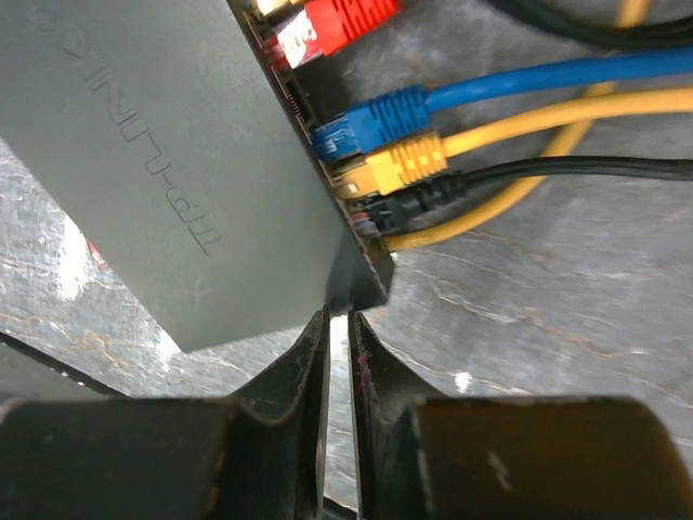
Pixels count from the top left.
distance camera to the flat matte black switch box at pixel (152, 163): 0.14 m
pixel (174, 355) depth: 0.23 m
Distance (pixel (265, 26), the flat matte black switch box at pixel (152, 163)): 0.06 m
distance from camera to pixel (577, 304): 0.16 m
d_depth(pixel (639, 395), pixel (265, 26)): 0.07 m
